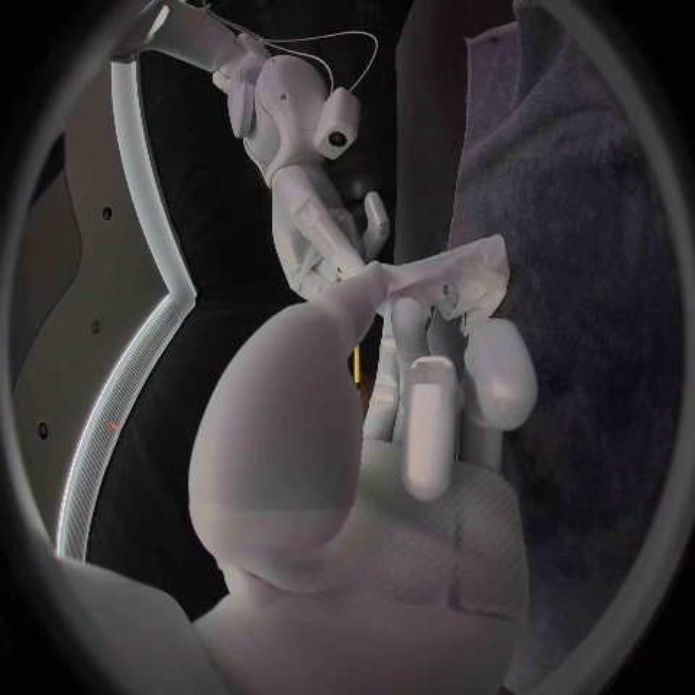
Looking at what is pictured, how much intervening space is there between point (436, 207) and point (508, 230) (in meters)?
0.15

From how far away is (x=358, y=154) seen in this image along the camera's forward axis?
607 millimetres

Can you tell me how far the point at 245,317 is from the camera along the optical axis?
1.18 metres

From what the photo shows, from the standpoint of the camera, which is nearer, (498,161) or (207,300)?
(498,161)

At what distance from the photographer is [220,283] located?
4.067 feet

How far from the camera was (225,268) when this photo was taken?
1157 millimetres

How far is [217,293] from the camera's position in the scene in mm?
1285

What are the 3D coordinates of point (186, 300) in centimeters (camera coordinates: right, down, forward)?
(-126.9, -29.5, 120.1)

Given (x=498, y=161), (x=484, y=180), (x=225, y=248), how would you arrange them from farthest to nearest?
(x=225, y=248)
(x=484, y=180)
(x=498, y=161)

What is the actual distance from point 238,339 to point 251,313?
0.19 metres

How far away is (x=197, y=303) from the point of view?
1.29m

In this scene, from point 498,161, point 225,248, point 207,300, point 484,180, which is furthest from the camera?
point 207,300

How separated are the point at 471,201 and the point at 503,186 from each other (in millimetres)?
44

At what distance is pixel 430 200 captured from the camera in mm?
233

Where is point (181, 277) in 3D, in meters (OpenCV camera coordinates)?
(-1.275, -0.429, 1.136)

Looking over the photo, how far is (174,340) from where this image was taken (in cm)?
105.6

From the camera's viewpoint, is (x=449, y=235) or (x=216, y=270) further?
(x=216, y=270)

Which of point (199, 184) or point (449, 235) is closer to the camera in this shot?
point (449, 235)

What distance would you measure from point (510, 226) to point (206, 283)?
169.8 cm

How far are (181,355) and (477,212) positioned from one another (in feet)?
4.78

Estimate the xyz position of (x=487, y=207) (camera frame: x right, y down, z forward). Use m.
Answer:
(0.102, -0.084, 0.112)

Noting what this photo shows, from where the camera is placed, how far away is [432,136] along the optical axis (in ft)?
0.62

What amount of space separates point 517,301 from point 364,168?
765 mm
